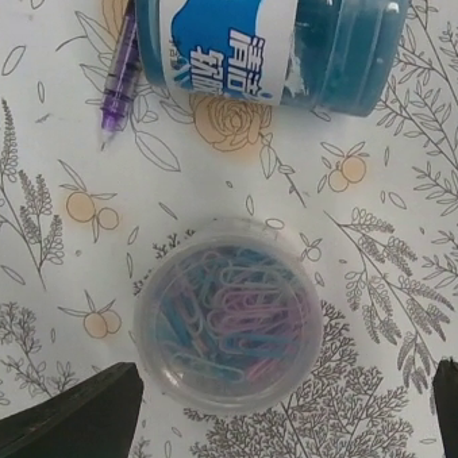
I want to know the distance between the gripper fingertips and the blue roll near (262, 35).
a) 3 centimeters
b) 5 centimeters
c) 9 centimeters
c) 9 centimeters
